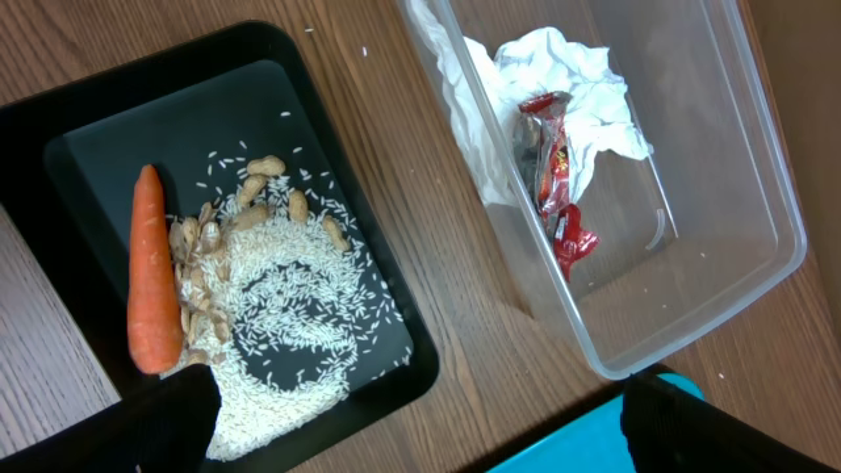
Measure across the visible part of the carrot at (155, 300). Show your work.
Actual span ≈ 13.2 cm
Opposite edges: (155, 171), (155, 373)
Span in the image = 373 - 171 = 202 px
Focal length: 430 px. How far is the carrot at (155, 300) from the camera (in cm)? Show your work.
Depth = focal length * actual span / span in the image = 430 * 13.2 / 202 = 28.1 cm
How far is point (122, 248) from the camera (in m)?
0.283
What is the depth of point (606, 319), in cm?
37.9
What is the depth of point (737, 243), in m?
0.330
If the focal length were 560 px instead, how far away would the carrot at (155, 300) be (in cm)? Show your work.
Depth = focal length * actual span / span in the image = 560 * 13.2 / 202 = 36.6 cm
